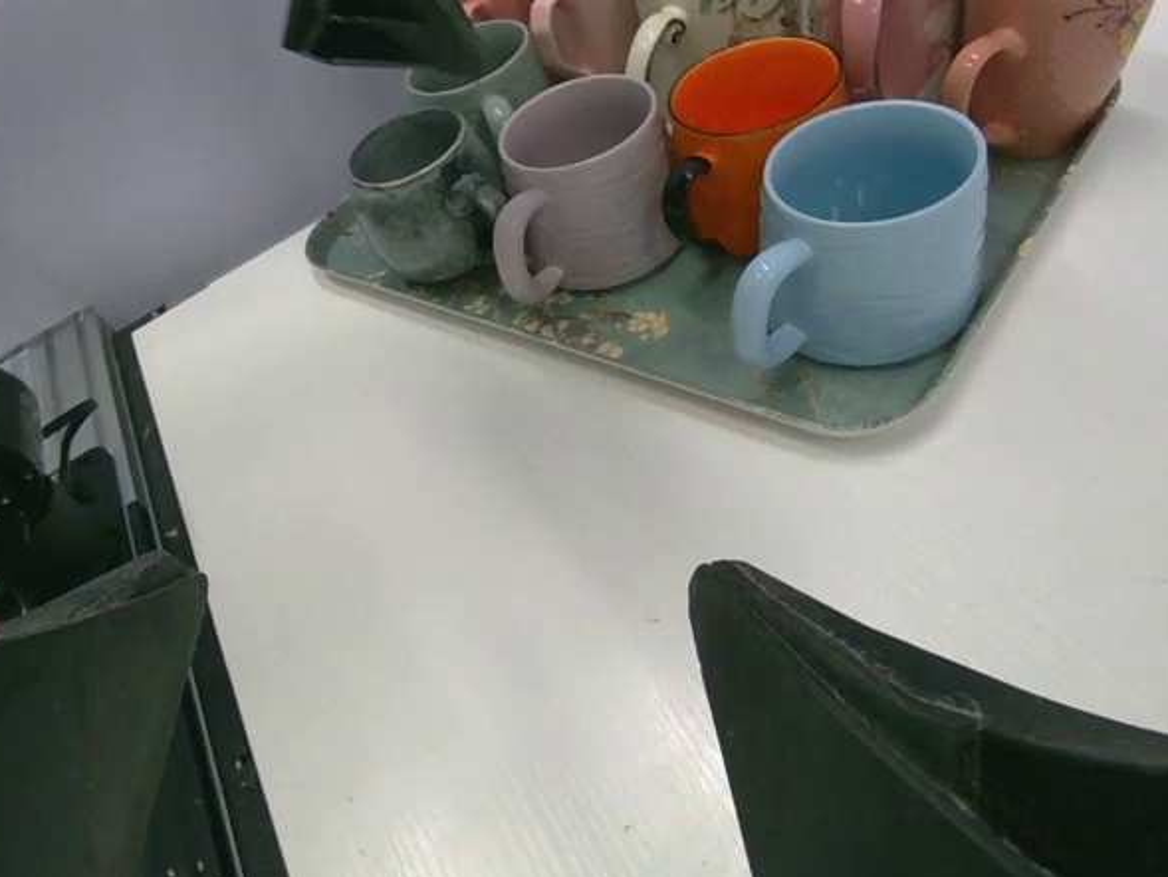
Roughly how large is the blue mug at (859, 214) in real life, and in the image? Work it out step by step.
True span ≈ 12.3 cm
Opposite edges: (859, 106), (859, 366)
Span in the image = 366 − 106 = 260 px
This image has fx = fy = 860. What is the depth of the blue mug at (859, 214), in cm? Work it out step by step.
Distance from the camera = focal length × true span ÷ span in the image = 860 × 12.3 ÷ 260 = 40.7 cm
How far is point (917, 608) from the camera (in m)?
0.34
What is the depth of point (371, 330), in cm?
57.6
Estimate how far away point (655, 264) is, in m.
0.51
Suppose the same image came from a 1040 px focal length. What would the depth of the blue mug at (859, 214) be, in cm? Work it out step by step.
Distance from the camera = focal length × true span ÷ span in the image = 1040 × 12.3 ÷ 260 = 49.2 cm
